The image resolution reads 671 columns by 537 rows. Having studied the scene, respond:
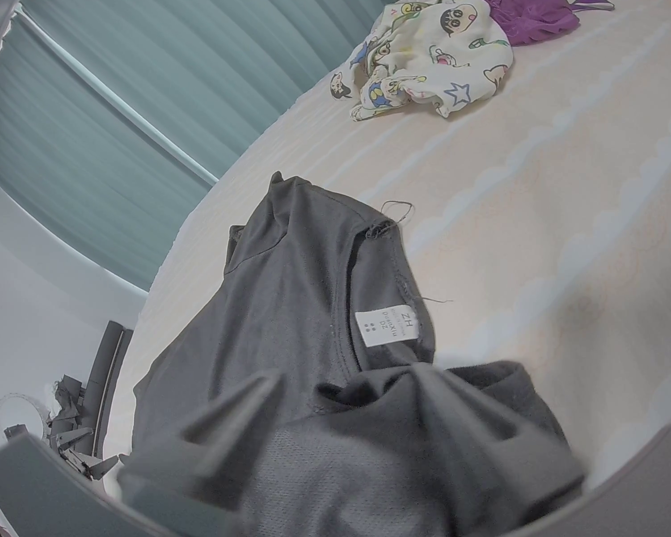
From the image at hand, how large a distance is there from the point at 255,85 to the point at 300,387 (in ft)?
5.31

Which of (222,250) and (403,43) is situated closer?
(403,43)

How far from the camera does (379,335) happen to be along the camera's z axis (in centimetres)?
10.7

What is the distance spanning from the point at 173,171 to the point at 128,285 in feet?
4.54

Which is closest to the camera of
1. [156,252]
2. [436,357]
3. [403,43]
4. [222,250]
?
[436,357]

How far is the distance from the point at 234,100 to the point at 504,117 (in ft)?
5.19

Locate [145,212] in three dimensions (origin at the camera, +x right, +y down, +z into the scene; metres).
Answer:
(-1.589, -0.436, 1.571)

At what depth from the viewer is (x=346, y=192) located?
23.0cm

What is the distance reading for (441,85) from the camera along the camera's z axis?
154mm

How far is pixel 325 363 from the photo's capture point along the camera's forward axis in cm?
14.2

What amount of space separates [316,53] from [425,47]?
52.81 inches

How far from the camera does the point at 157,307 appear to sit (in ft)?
2.15

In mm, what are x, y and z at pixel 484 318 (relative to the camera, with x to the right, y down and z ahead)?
(71, 25, 99)

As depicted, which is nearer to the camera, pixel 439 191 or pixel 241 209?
pixel 439 191

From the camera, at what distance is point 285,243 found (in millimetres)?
240

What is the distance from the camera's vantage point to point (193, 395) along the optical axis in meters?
0.22

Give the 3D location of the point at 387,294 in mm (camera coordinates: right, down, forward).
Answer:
(30, 15, 133)

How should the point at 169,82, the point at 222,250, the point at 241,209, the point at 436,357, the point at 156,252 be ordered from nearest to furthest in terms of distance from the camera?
the point at 436,357 → the point at 222,250 → the point at 241,209 → the point at 169,82 → the point at 156,252

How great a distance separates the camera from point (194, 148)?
4.336 ft

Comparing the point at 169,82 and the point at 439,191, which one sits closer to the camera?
the point at 439,191

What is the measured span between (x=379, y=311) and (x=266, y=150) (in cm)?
74.3

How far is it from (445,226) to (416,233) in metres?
0.02

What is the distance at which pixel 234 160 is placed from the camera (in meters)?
1.45
